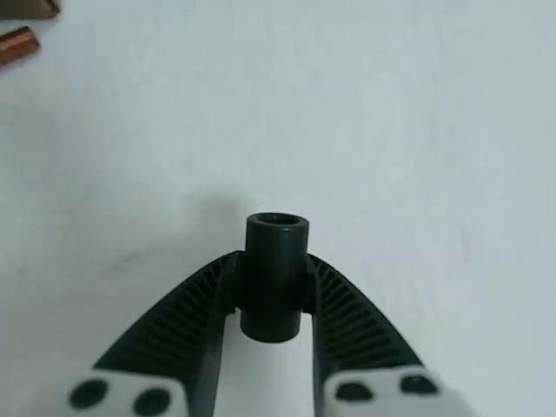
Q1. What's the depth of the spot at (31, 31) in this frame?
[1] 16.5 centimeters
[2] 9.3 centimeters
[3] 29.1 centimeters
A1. [1] 16.5 centimeters

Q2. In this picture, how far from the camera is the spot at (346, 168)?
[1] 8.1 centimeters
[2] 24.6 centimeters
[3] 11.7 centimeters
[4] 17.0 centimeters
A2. [4] 17.0 centimeters

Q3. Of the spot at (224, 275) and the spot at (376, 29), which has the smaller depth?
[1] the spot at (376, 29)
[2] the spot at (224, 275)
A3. [2] the spot at (224, 275)

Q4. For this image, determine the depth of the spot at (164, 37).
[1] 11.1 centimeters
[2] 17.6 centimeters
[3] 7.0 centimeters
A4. [2] 17.6 centimeters

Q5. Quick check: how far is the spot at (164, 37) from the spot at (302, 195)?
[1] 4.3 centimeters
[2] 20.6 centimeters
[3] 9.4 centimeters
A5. [3] 9.4 centimeters

